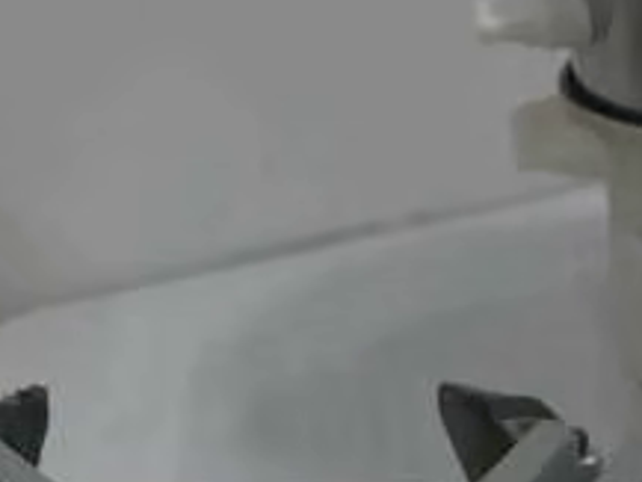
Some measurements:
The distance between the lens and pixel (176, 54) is 70.0 cm.
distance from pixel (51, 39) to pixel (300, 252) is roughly 24.7 cm
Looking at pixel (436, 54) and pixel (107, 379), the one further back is pixel (436, 54).
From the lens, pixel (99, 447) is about 53.6 cm away.
